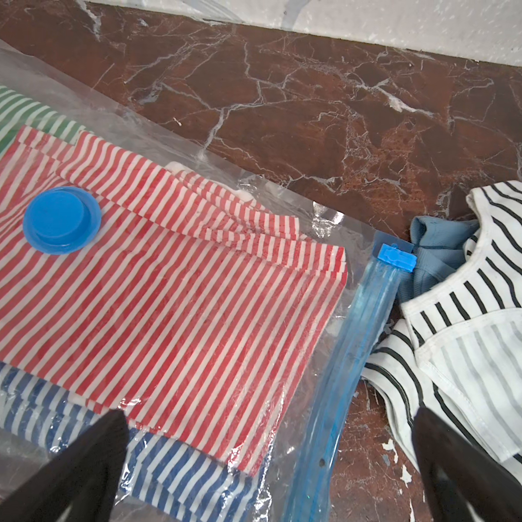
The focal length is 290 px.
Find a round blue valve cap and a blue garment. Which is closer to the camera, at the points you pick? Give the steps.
Round blue valve cap: at (61, 223), depth: about 21.7 cm
Blue garment: at (438, 236), depth: about 30.0 cm
Compare the depths: 21.7 < 30.0
Answer: round blue valve cap
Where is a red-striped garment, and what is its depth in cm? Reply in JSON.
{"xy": [174, 321], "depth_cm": 22.8}
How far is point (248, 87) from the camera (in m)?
0.346
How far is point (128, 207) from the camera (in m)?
0.241
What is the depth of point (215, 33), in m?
0.365
